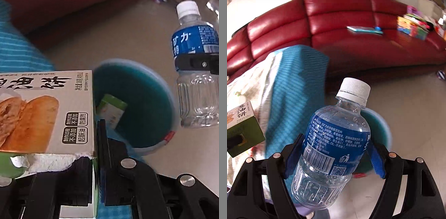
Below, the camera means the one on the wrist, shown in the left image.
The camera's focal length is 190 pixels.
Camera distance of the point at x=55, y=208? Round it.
Approx. 2 in.
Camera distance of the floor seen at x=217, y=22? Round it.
Approx. 80 in.
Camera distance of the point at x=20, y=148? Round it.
Approx. 3 in.
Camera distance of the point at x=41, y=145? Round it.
Approx. 3 in.
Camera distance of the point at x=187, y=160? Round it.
Approx. 34 in.
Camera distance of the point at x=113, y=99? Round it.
Approx. 21 in.
